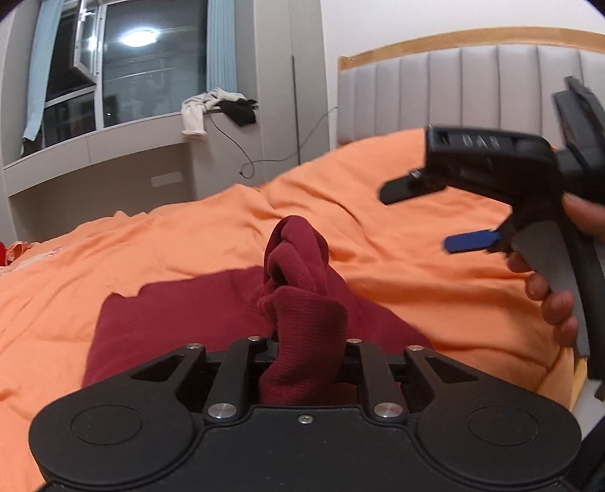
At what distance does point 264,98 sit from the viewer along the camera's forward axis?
1.598 meters

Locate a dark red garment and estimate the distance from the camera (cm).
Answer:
(170, 322), 24.1 cm

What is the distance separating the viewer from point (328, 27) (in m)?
1.504

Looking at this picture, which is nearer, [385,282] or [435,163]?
[435,163]

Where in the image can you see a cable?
[249, 166]

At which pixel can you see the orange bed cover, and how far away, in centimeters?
(340, 182), 52.8 centimeters

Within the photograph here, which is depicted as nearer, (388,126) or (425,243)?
(425,243)

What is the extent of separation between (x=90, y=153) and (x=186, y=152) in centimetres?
65.2

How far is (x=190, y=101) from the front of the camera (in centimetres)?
147.0

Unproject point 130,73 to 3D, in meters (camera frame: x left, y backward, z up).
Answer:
(1.580, -1.637, 1.637)

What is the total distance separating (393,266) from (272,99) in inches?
67.91

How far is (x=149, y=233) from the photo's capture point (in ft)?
1.707

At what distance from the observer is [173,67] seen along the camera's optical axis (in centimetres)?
183.5

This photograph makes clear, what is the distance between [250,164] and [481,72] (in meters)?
1.429

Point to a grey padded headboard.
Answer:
(454, 87)

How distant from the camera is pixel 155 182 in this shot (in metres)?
1.872

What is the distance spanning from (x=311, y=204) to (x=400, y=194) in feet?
1.026

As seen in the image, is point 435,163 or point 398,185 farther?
point 398,185

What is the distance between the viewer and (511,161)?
120 millimetres

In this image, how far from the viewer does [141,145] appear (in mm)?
1352

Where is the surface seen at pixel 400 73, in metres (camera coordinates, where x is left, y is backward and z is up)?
(-0.377, -0.974, 0.819)
